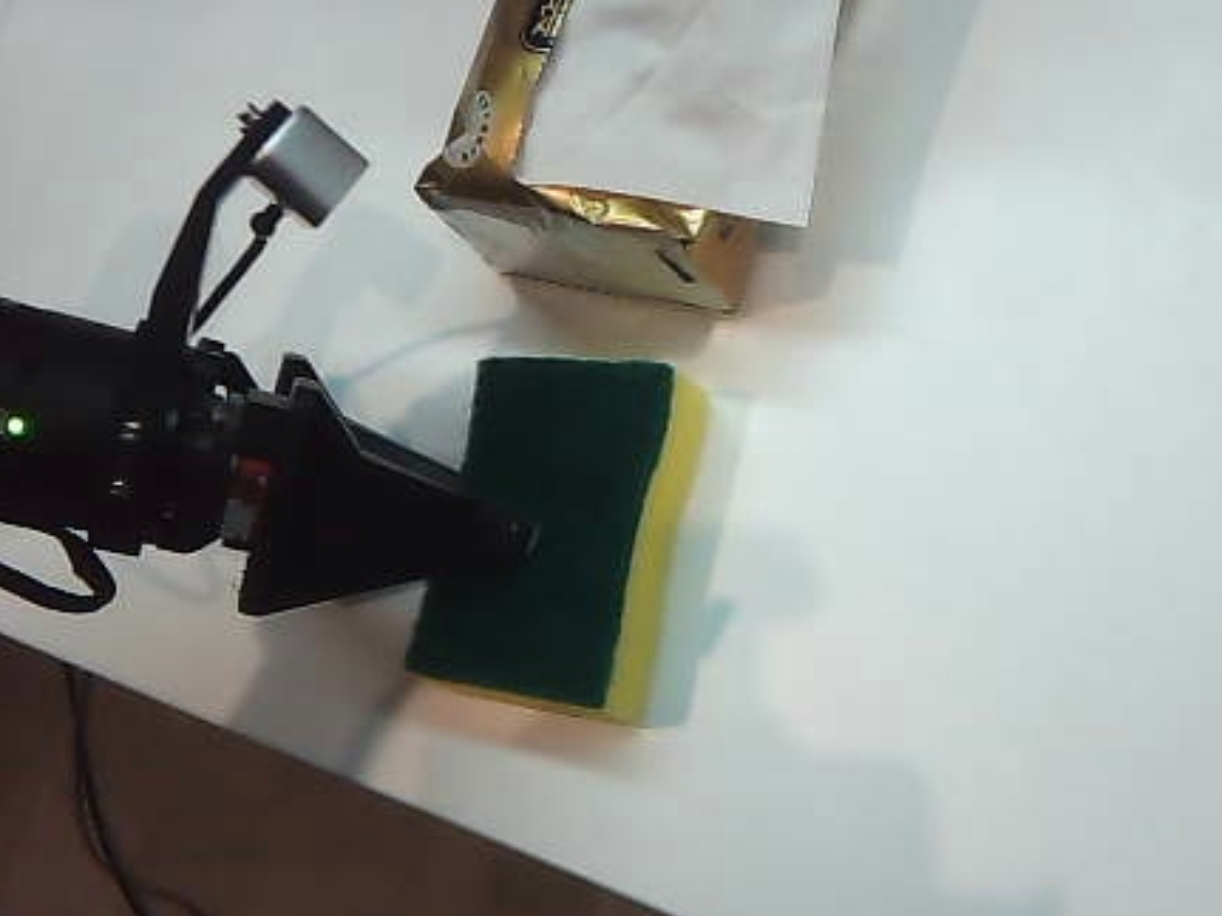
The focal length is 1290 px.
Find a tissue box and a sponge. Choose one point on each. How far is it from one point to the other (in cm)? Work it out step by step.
Tissue box: at (568, 236), depth ≈ 39.0 cm
Sponge: at (585, 449), depth ≈ 38.2 cm
Offset in the image plane ≈ 6.5 cm
Depth offset = 39.0 - 38.2 = 0.8 cm
Distance = √(offset in the image plane² + depth offset²) = √(6.5² + 0.8²) = 6.5 cm
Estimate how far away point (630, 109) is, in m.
0.371
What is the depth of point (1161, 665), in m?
0.323
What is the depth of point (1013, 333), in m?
0.363
